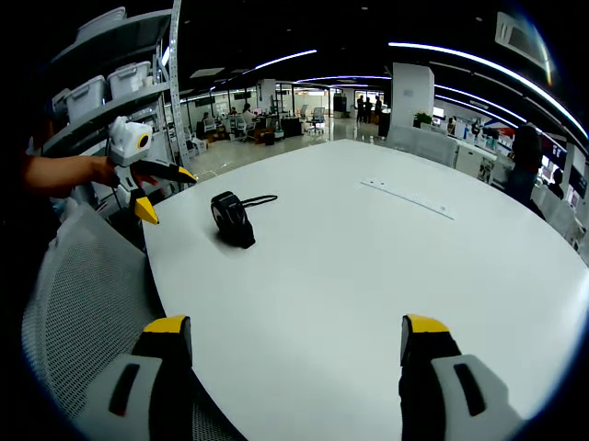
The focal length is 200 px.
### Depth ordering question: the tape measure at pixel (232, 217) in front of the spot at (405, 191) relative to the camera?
Yes

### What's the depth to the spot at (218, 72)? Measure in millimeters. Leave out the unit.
3833

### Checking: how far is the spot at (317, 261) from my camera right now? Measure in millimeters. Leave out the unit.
307

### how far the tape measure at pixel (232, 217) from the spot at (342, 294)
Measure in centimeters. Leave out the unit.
21.6

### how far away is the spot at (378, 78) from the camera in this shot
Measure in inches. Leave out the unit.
168.1

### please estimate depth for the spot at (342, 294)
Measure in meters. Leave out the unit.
0.252

